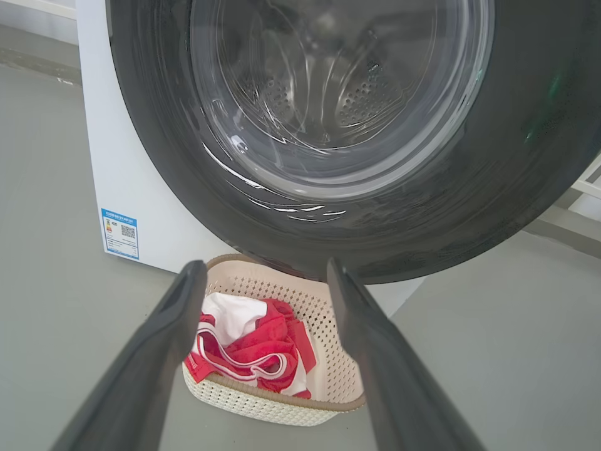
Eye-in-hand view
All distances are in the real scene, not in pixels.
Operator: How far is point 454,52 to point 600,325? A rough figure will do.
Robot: 1.12m
